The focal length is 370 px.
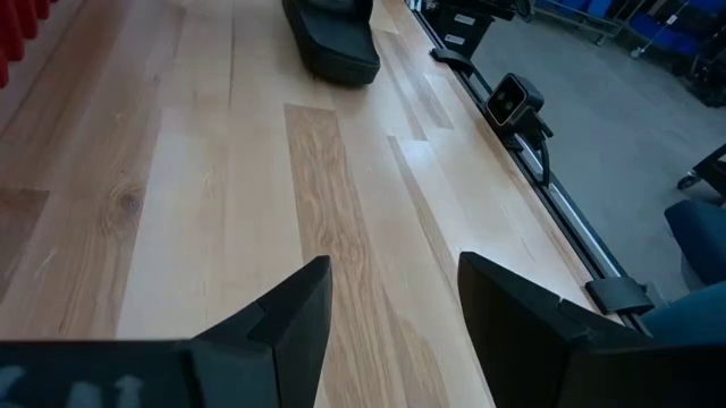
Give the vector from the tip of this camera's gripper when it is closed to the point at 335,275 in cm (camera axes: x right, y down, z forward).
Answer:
(-2.8, 2.1, 10.9)

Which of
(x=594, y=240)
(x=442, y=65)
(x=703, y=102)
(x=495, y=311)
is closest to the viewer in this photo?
(x=495, y=311)

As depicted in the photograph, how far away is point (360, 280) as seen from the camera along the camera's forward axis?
22.2cm

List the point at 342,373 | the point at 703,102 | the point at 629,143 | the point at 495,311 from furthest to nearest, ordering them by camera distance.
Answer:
the point at 703,102
the point at 629,143
the point at 342,373
the point at 495,311

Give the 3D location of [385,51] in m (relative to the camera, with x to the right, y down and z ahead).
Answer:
(0.024, -0.196, 0.460)

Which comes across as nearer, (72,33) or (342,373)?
(342,373)

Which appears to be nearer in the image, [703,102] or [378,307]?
[378,307]

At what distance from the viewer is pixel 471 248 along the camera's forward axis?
27.2 centimetres

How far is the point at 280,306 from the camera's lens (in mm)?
70

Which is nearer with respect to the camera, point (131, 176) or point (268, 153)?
point (131, 176)

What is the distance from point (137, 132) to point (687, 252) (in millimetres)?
1368

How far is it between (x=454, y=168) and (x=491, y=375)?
0.875 ft

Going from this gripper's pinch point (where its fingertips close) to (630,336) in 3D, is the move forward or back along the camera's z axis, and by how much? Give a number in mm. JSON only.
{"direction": "back", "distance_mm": 49}

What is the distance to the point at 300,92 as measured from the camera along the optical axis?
0.335 m

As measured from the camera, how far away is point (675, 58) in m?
4.157

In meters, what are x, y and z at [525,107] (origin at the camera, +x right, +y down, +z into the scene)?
(0.163, -0.103, 0.373)

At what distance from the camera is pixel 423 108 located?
39.4 centimetres

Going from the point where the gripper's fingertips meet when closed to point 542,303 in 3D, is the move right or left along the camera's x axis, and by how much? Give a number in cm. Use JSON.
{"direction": "right", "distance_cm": 2.5}

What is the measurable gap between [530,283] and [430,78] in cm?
41.1

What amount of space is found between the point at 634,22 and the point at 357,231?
5651mm

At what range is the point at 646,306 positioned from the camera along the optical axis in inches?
11.33

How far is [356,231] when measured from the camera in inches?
9.70

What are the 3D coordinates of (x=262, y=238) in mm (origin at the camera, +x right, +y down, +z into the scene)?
(-62, 18, 219)

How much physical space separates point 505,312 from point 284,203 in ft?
0.610

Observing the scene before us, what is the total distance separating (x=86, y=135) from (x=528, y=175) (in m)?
0.369

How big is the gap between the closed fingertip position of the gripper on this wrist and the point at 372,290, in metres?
0.115

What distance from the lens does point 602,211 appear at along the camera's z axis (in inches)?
74.36
